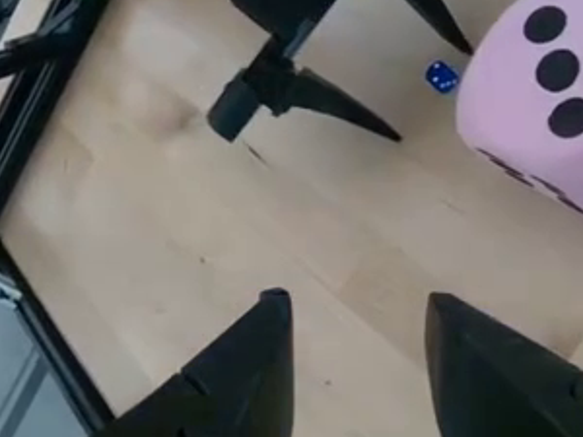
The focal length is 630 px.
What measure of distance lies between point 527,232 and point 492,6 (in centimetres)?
13.6

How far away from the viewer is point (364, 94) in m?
0.404

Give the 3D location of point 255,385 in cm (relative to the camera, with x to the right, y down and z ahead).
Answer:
(-0.4, 1.9, 7.1)

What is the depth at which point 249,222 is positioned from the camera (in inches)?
17.42

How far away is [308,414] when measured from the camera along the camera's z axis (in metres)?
0.378

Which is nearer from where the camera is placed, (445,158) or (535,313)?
(535,313)

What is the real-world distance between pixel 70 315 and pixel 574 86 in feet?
1.482

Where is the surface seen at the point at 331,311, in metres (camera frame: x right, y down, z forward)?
(0.024, 0.056, 0.384)

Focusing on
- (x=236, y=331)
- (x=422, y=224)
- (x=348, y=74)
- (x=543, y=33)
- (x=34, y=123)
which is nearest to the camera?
(x=236, y=331)

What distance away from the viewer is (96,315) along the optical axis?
527mm

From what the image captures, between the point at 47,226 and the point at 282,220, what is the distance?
0.290 meters

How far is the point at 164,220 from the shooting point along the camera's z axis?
50.0cm

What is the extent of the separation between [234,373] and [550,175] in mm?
210

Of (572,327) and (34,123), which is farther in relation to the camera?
(34,123)

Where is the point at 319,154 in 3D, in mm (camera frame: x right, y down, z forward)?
(19, -42, 417)

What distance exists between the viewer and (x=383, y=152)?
38.5cm

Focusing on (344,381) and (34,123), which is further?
(34,123)

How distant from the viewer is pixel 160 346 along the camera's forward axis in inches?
18.56

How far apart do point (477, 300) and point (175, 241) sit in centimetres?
24.5

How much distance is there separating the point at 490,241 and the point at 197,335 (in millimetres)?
220

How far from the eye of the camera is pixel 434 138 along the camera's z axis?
0.366 metres

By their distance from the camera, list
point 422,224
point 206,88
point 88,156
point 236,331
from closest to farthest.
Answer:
point 236,331
point 422,224
point 206,88
point 88,156

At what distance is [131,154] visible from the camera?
548mm
